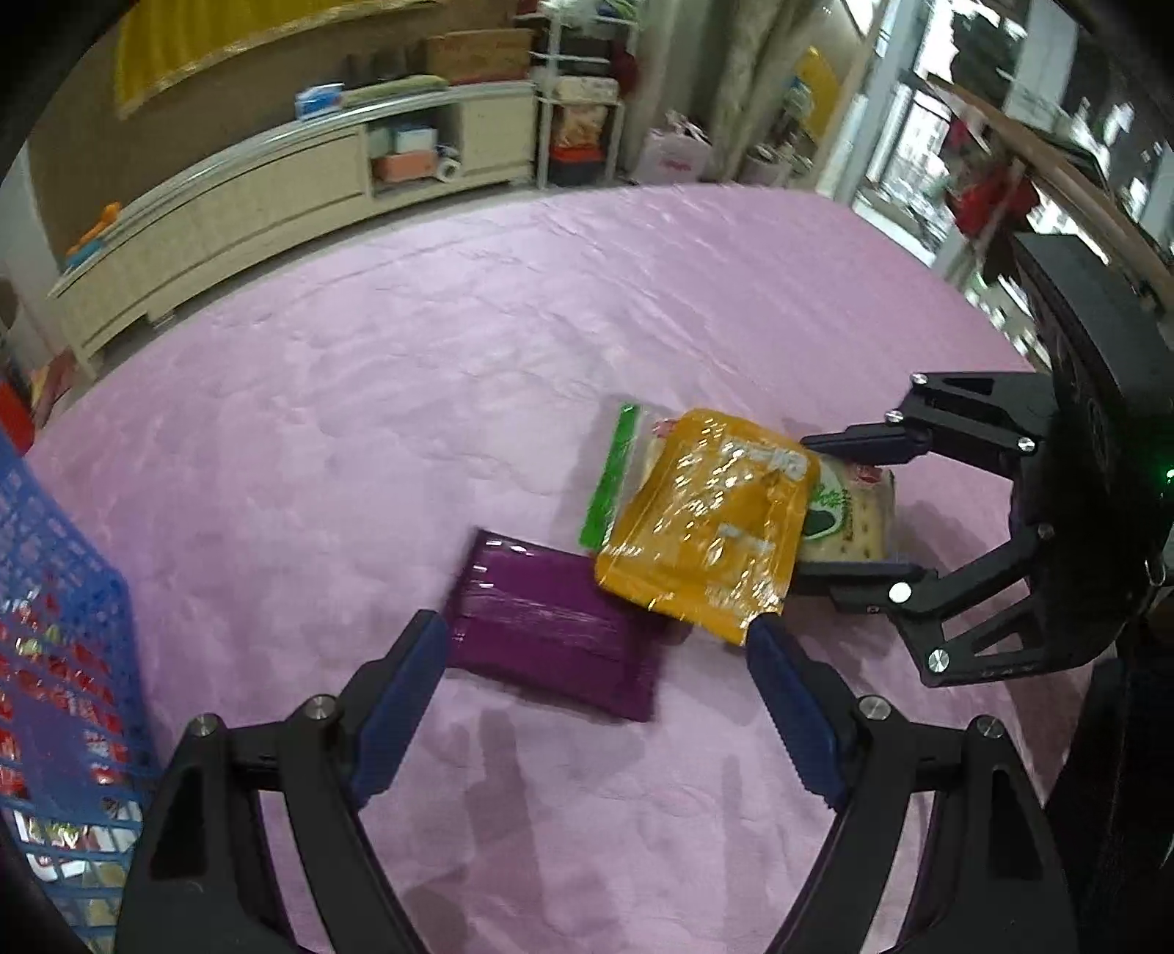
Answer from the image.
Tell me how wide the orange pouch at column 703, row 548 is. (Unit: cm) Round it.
Close to 6 centimetres.

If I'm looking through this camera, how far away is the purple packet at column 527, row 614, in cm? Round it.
About 14 centimetres from the camera.

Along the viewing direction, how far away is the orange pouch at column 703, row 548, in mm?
140 millimetres from the camera.

